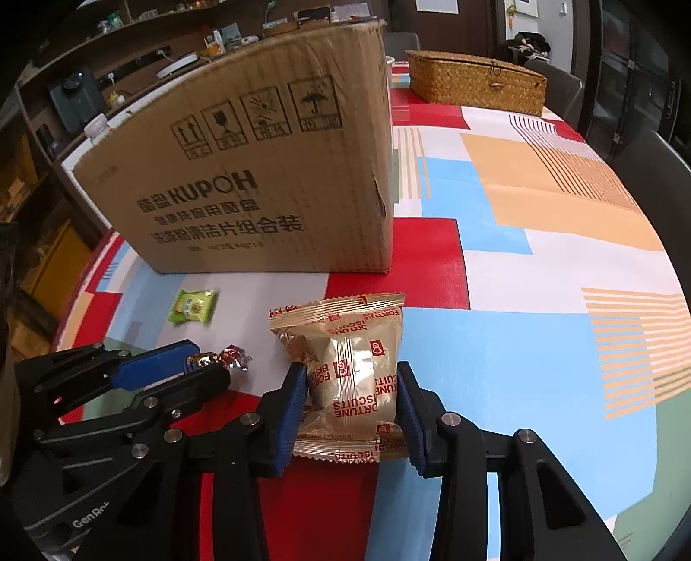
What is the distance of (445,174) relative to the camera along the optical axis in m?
0.236

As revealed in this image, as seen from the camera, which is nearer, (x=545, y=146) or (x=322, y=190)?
(x=322, y=190)

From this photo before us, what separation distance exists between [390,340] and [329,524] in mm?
107

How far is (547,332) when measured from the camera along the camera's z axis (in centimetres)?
13.9

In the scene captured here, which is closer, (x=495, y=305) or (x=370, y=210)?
(x=370, y=210)

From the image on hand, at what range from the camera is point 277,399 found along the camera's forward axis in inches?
3.47

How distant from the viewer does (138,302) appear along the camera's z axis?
21.4cm

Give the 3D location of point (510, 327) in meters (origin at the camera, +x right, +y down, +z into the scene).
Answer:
(0.102, 0.019, 0.147)

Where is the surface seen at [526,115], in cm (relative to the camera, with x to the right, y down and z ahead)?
(33.7, -34.8, 33.3)

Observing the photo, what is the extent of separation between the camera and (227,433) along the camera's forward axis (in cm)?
6.8

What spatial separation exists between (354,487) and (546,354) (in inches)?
5.49

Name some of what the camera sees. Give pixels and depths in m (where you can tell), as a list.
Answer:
- lid (461,59)
- foil candy (225,355): 0.127 m
- box (258,181): 0.118 m
- green sweet (192,305): 0.179 m
- gold packet marked FORTUNE BISCUITS (345,367): 0.098 m

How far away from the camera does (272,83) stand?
0.239 ft

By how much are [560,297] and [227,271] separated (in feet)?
0.855

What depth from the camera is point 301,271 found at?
0.191 m

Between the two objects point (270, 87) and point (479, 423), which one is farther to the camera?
point (479, 423)

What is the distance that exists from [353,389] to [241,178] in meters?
0.112

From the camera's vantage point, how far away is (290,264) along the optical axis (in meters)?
0.183
